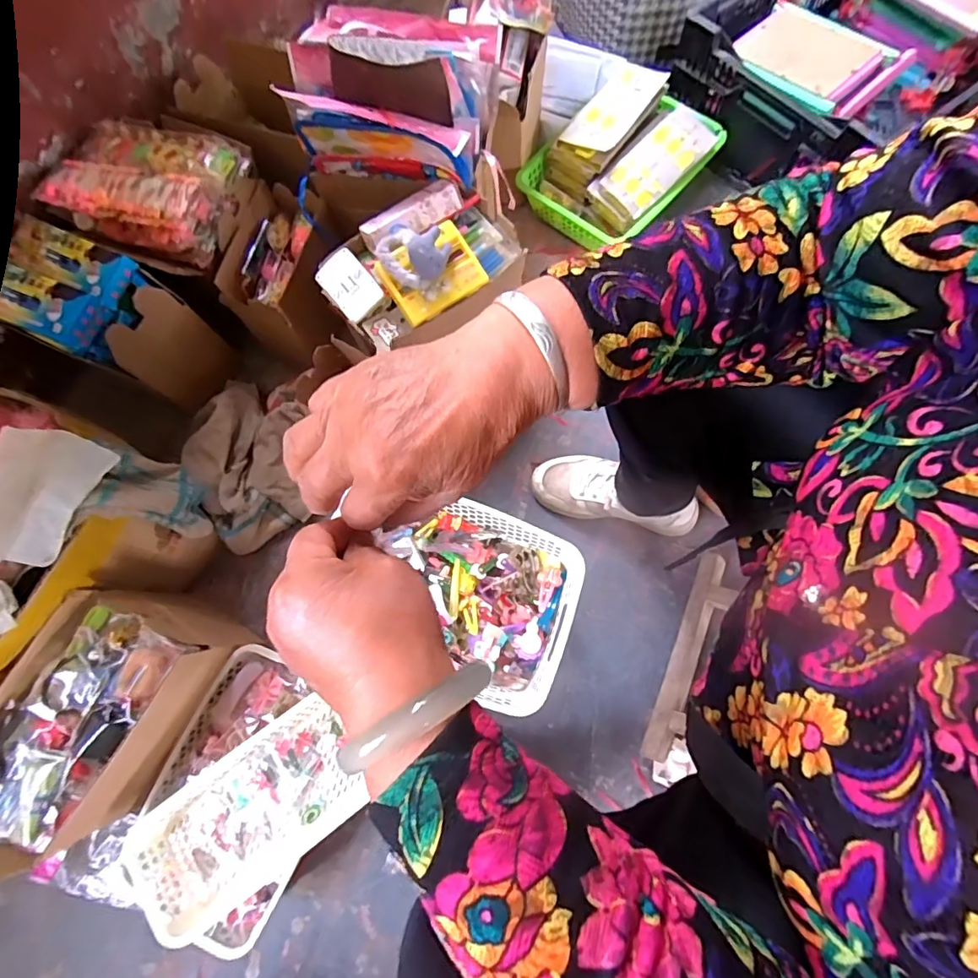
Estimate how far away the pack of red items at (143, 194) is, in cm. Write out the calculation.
Opposite edges: (52, 170), (231, 234)
Physical size ≈ 27.2 cm
Apparent size = sqrt((231 - 52)^2 + (234 - 170)^2) = 190 px
Focal length ≈ 510 px
Depth = focal length * physical size / apparent size = 510 * 27.2 / 190 = 73.0 cm
